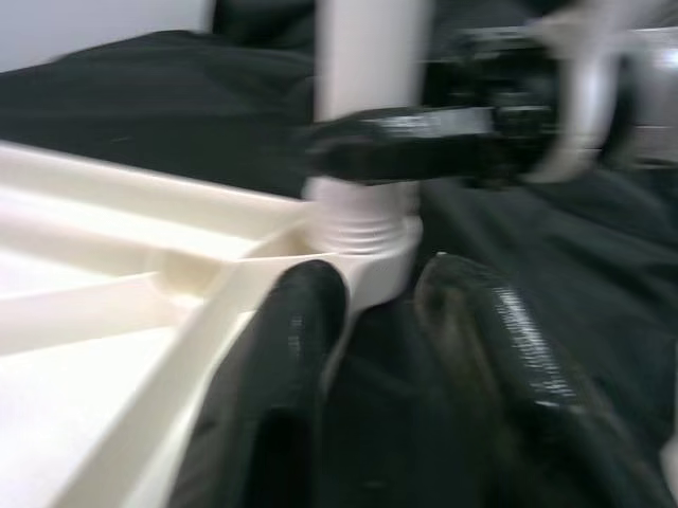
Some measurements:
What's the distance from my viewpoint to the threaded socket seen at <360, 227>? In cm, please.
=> Maybe 16.5 cm.
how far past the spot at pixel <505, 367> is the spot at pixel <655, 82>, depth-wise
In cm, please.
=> Roughly 7.9 cm.
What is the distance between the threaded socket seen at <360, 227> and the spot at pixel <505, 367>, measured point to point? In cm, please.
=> My estimate is 10.9 cm.
